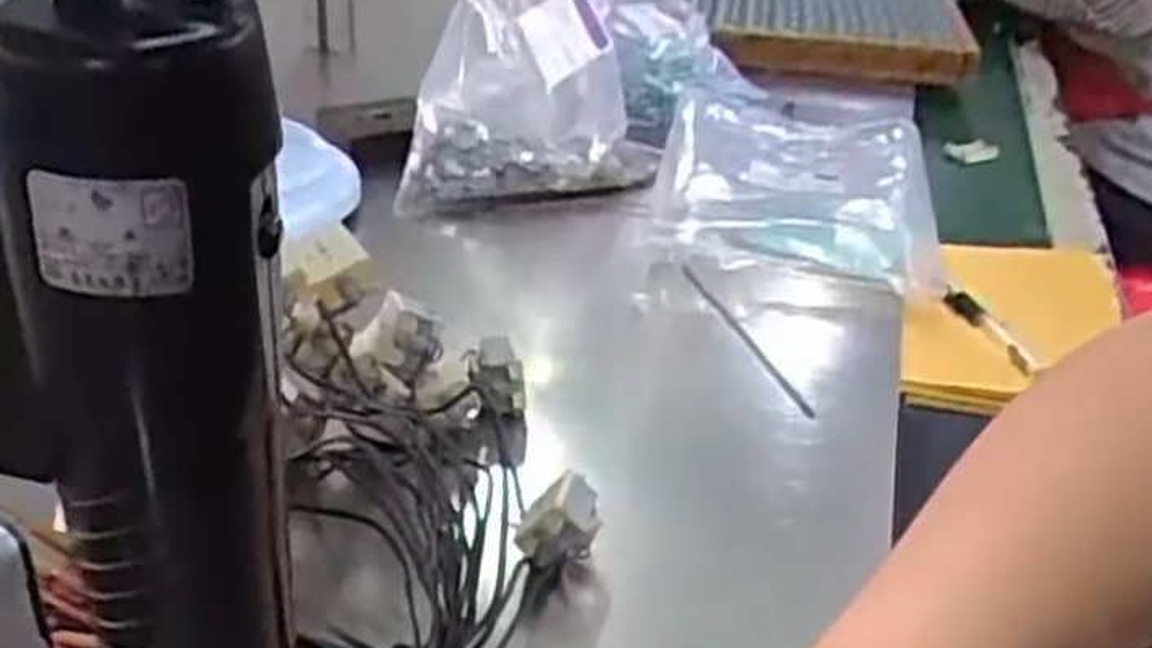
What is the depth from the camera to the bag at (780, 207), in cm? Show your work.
Edges: (660, 166), (937, 222)
Actual span across the view ≈ 19.5 cm
Apparent span = √((937 - 660)² + (222 - 166)²) = 283 px
Focal length ≈ 1220 px
Distance = focal length × actual span / apparent span = 1220 × 19.5 / 283 = 84.1 cm
